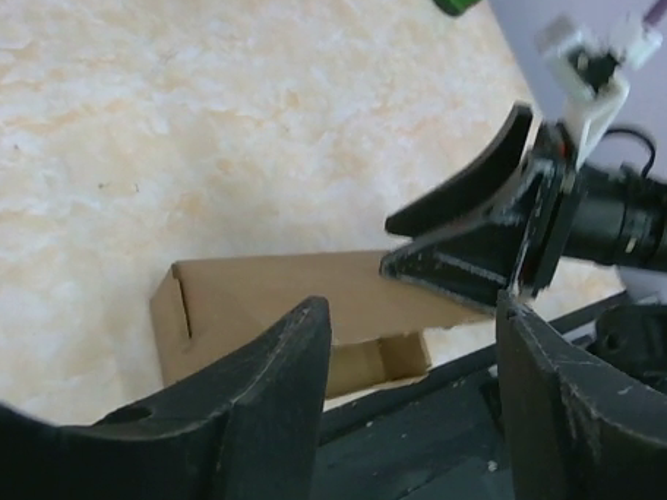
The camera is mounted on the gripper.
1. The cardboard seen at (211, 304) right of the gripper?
no
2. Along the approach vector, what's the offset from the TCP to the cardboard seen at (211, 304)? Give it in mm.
Roughly 96 mm ahead of the tips.
